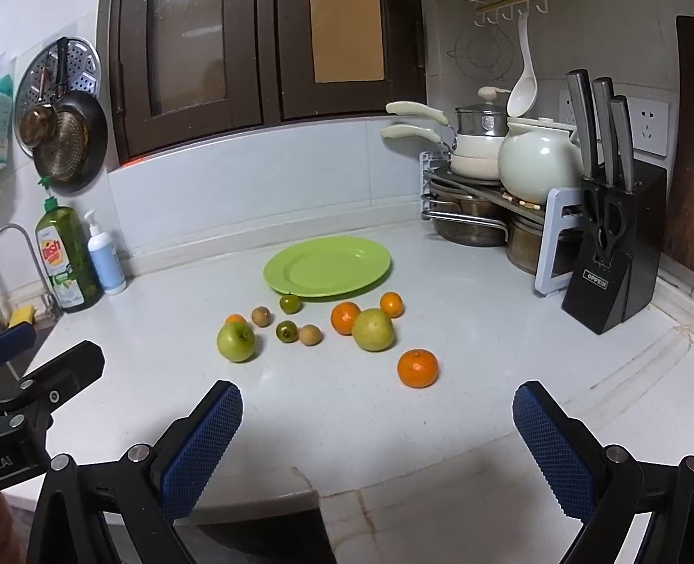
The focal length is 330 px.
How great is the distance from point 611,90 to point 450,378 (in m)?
0.365

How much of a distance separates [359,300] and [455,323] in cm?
14.9

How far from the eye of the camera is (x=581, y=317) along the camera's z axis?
1.226 feet

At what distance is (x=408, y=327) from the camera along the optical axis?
42.5 cm

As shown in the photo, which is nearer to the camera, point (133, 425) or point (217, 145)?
point (133, 425)

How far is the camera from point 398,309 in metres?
0.437

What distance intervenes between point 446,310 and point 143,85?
796mm

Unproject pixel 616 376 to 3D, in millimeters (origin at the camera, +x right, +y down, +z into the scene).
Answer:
(315, 114, 281)

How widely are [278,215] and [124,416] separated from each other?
1.728 ft

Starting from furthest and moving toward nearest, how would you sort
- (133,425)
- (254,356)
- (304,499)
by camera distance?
(254,356)
(133,425)
(304,499)

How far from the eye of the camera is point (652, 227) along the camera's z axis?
11.14 inches

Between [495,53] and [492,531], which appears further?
[495,53]

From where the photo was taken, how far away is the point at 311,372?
368 millimetres

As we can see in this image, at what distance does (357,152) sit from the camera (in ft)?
2.281

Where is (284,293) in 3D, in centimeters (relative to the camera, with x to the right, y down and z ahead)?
(-10.3, 1.9, 53.4)

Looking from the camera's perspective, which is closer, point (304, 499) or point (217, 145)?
point (304, 499)

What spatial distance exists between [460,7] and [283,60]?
42.5 centimetres

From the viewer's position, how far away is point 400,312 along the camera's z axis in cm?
44.1

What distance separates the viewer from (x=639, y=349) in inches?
12.02

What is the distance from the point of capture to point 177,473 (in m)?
0.066

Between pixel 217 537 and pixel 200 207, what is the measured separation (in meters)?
0.627

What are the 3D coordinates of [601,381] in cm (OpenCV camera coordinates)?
(28.8, 11.6, 28.2)

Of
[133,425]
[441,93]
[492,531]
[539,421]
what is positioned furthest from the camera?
[441,93]
